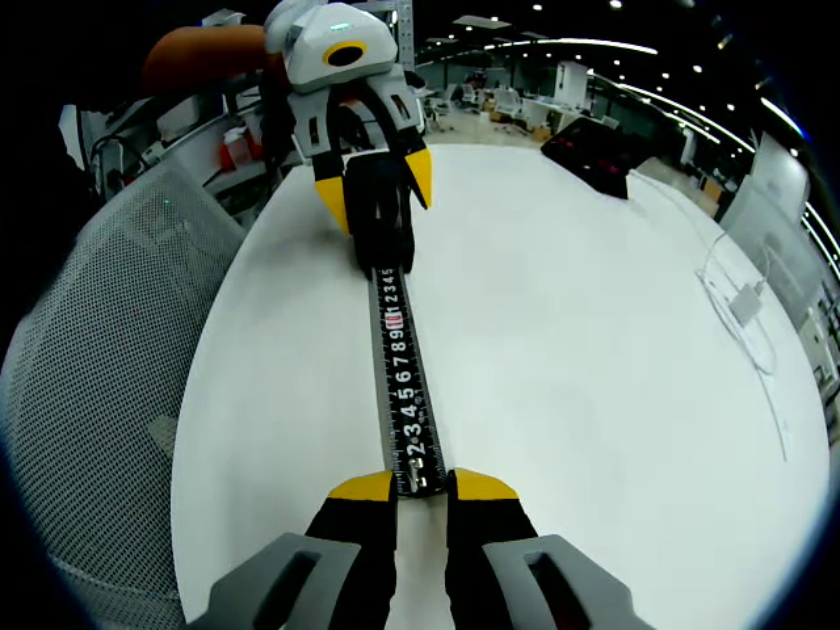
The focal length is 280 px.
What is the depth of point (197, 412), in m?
0.14
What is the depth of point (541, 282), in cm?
21.1
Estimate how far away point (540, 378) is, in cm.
16.0
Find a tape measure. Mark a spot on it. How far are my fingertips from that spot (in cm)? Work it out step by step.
Where the fingertips would meet: pixel (431, 461), depth: about 12.5 cm
Tape measure: pixel (418, 466), depth: about 11.7 cm
Ahead = object depth - fingertip depth = 11.7 - 12.5 = -0.8 cm
Right of the fingertips: about -0.6 cm
Down from the fingertips: about -0.1 cm
Straight-line distance = sqrt(ahead^2 + right^2 + down^2) = sqrt((-0.8)^2 + (-0.6)^2 + (-0.1)^2) = 1.0 cm
